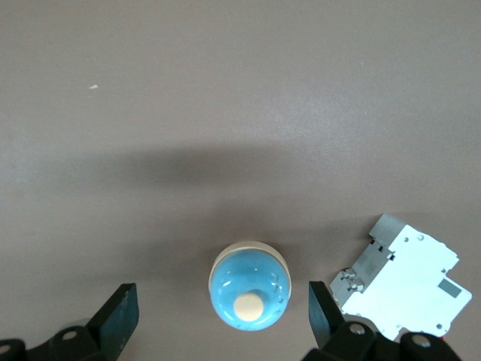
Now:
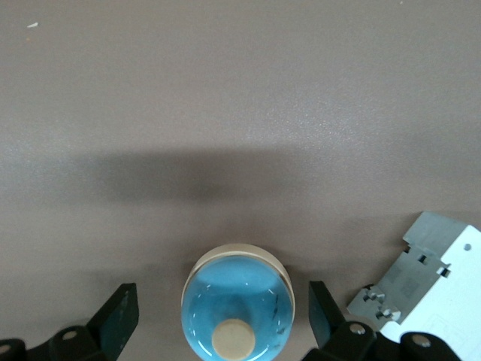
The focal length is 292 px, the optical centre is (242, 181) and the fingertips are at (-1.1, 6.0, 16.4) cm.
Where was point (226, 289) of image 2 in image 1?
[241, 273]
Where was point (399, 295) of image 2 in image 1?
[364, 274]
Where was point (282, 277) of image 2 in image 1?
[280, 264]
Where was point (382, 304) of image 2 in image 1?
[352, 281]
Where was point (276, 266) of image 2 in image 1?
[276, 256]
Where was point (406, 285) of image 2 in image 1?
[369, 267]
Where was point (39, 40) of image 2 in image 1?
[98, 97]
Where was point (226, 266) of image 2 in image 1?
[240, 258]
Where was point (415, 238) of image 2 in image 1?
[376, 233]
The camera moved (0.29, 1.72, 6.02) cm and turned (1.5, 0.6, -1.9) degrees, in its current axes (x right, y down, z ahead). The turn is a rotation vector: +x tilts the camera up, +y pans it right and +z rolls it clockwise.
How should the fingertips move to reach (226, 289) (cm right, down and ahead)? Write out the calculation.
In image 1: (241, 273)
Lens distortion: small
With the camera's turn undone = (241, 273) rotated by (-1.5, -0.6, 1.9) degrees = (235, 281)
Shift in x = 235 - 226 = 9 px, too small to triangulate
Depth by eye ≈ 14.0 cm
Right of the camera = (x - centre x) · depth / focal length = (226 - 242) · 14.0 / 292 = -0.8 cm
Down from the camera = (y - centre y) · depth / focal length = (289 - 181) · 14.0 / 292 = 5.2 cm
Offset = (right, down, depth) - fingertips = (-0.8, 5.2, 14.0) - (-1.1, 6.0, 16.4) = (0.3, -0.8, -2.4) cm
Is that point where the fingertips would close? maybe
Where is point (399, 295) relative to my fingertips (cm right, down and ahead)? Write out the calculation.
In image 1: (364, 274)
Lens distortion: small
With the camera's turn undone = (364, 274) rotated by (-1.5, -0.6, 1.9) degrees = (358, 286)
Shift in x = 358 - 399 = -41 px
Pixels from centre = 358 - 242 = 116 px
Depth = (focal length · move right - pixels from centre · move ahead) / shift = (292 · 0.29 - 116 · 6.02) / (-41) = (84.68 - 698.32) / (-41) = -613.64 / (-41) = 15.0 cm
Right of the camera = (x - centre x) · depth / focal length = (399 - 242) · 15.0 / 292 = 8.1 cm
Down from the camera = (y - centre y) · depth / focal length = (295 - 181) · 15.0 / 292 = 5.9 cm
Offset = (right, down, depth) - fingertips = (8.1, 5.9, 15.0) - (-1.1, 6.0, 16.4) = (9.2, -0.1, -1.4) cm
Is that point where the fingertips would close? no
